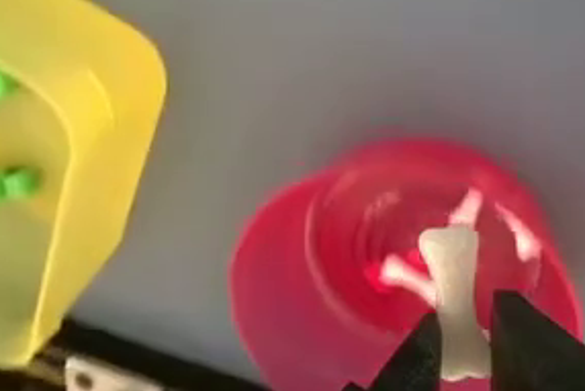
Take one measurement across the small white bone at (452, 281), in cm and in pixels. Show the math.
True span ≈ 2.4 cm
Edge pixels: (447, 228), (463, 377)
Span in pixels = √((463 − 447)² + (377 − 228)²) = 150 px
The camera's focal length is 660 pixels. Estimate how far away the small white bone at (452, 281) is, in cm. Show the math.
Distance = focal length × true span / span in pixels = 660 × 2.4 / 150 = 10.6 cm
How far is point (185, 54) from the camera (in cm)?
24.0
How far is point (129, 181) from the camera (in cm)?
25.6
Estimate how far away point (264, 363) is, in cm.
24.4
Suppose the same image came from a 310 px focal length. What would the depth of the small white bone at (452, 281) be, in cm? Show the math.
Distance = focal length × true span / span in pixels = 310 × 2.4 / 150 = 5.0 cm
